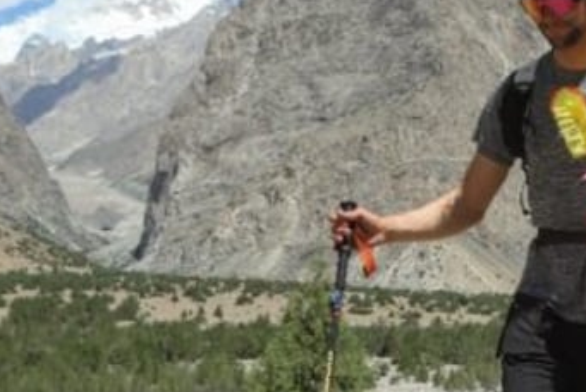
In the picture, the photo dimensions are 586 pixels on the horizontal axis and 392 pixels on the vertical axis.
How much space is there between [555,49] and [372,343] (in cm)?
5929

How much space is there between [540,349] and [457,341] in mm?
57890

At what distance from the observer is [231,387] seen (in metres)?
49.4

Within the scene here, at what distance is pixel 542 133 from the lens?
481 cm

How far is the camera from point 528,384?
4713 millimetres

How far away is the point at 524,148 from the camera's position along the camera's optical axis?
4906 mm

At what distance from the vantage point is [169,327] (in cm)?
6424

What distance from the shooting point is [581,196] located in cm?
474

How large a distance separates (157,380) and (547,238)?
149ft

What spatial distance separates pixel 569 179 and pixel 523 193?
33 cm

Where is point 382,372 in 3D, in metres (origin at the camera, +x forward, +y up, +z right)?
(56.84, -7.56, 3.82)

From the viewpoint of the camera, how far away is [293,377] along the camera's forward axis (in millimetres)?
14507

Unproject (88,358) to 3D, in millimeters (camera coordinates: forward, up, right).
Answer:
(53475, -6441, -8042)

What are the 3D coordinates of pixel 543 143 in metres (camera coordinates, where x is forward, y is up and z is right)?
(4.80, 0.19, 0.91)

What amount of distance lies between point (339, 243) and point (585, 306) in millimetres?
982

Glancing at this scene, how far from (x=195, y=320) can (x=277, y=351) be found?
187ft

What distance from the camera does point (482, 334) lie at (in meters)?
66.5

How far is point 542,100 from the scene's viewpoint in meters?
4.84
